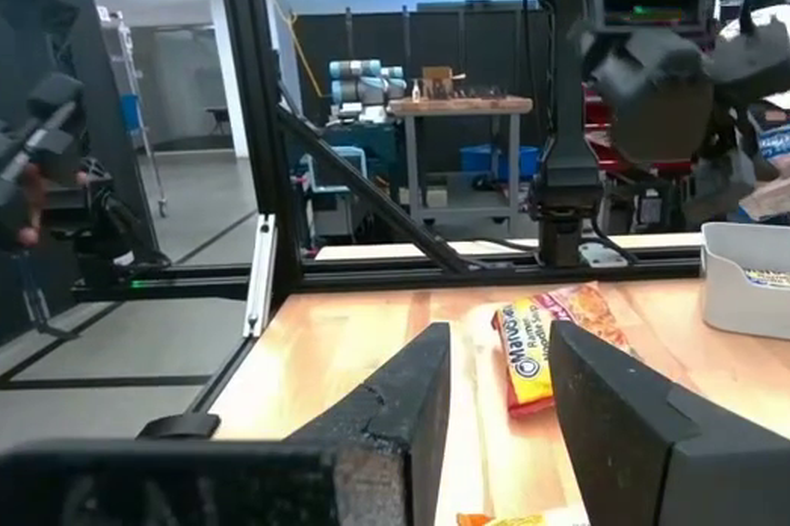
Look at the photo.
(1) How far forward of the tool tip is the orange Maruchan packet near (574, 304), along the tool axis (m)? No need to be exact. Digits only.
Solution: 0.31
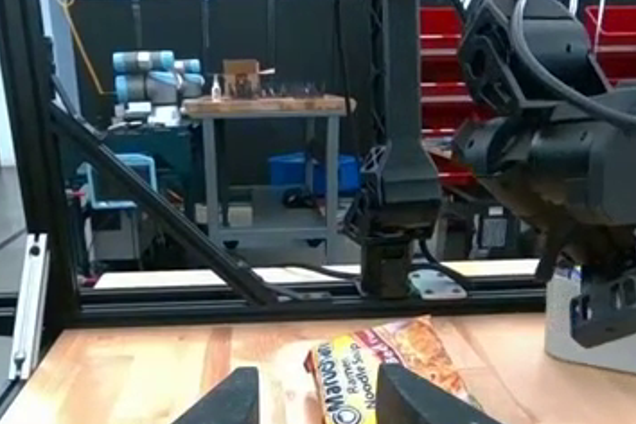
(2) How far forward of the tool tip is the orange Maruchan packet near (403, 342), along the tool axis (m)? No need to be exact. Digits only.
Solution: 0.32
